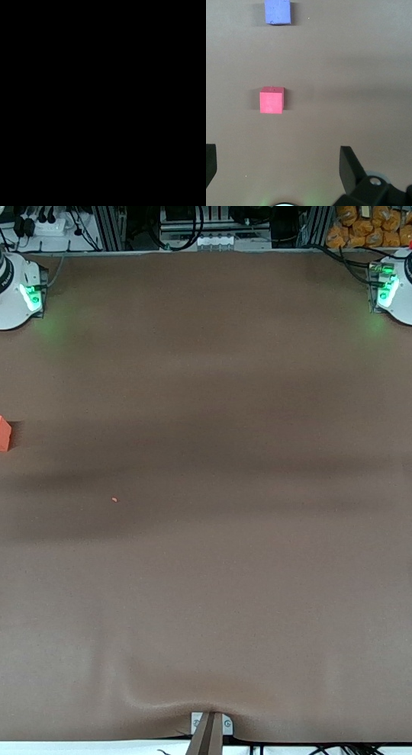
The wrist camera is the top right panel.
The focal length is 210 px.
Q: How deep is the red-pink cube at (272, 100) relative to the fingertips, in the gripper's pointing direction? Use a full sentence.
A: Along the gripper's pointing direction, the red-pink cube at (272, 100) lies ahead of the fingertips by 39.9 cm.
Q: The red-pink cube at (272, 100), left of the hand or right of it? Use a full sentence.
A: To line up with the red-pink cube at (272, 100), the gripper must shift left.
Q: find the forward offset of the purple-blue cube at (278, 11) from the fingertips along the gripper's axis
Use a full sentence.
A: To be level with the purple-blue cube at (278, 11), the gripper must still advance 36.9 cm.
Q: vertical offset of the purple-blue cube at (278, 11) from the tool axis in the gripper's own frame? Use a full sentence.
A: The TCP, moving up or down in the tool frame to center on the purple-blue cube at (278, 11), needs to go 19.5 cm up.
